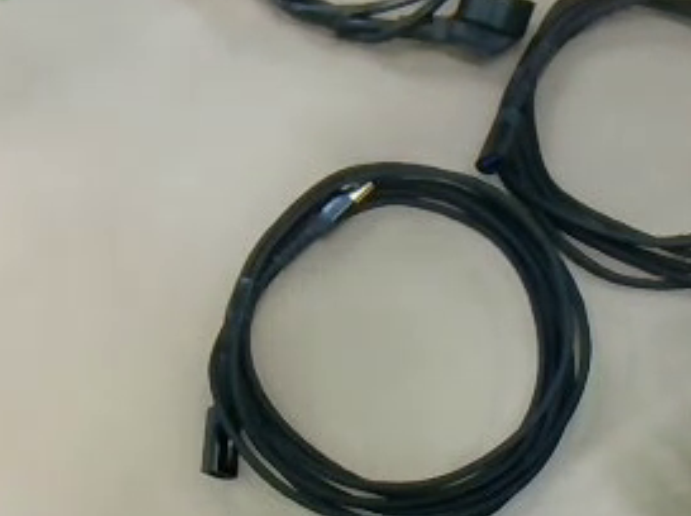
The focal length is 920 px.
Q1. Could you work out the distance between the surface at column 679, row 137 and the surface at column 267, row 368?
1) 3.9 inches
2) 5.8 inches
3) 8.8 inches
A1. 3)

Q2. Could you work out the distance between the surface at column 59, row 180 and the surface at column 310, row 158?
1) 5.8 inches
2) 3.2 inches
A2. 1)

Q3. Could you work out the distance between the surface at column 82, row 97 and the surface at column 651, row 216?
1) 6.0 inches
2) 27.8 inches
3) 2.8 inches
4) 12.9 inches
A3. 4)

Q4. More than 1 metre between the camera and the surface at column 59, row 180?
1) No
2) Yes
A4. 1)

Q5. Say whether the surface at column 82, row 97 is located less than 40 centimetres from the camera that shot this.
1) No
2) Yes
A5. 1)

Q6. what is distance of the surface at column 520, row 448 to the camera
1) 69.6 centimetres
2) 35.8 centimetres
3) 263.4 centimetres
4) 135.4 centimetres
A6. 2)

